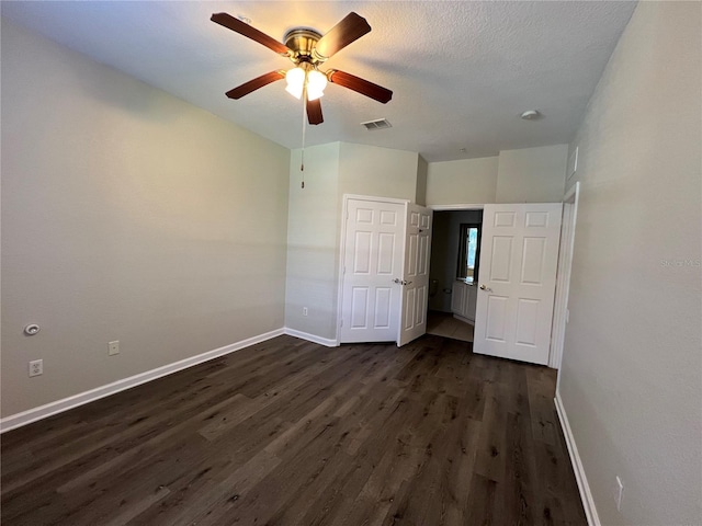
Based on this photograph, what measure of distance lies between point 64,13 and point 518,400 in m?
4.55

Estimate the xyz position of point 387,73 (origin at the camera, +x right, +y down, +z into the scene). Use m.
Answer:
(0.28, -1.47, 2.24)

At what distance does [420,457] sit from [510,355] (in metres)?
2.37

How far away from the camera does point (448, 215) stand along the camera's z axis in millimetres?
6410

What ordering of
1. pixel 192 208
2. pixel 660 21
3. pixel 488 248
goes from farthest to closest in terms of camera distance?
pixel 488 248
pixel 192 208
pixel 660 21

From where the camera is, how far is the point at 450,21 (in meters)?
1.68

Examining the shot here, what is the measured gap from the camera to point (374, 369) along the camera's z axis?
332cm

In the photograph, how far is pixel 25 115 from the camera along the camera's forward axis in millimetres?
1990

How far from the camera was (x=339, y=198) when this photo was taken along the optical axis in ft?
12.8

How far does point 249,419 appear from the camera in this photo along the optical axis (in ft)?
7.60

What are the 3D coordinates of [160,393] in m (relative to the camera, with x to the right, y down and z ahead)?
(-1.72, 1.18, 2.61)

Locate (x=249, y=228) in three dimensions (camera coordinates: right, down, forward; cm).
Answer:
(-132, -45, 375)

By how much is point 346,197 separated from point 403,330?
201 cm

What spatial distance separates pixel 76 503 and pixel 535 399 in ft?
11.4

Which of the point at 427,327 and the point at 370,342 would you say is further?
the point at 427,327

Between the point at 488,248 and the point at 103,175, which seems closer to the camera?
the point at 103,175

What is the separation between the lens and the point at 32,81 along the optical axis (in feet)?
6.60

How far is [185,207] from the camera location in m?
3.01

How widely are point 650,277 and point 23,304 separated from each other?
3.64 m

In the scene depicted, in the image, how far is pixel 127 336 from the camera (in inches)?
104

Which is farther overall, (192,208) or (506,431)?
(192,208)

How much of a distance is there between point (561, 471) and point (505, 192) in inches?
122

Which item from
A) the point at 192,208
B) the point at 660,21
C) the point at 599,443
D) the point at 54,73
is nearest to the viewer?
the point at 660,21
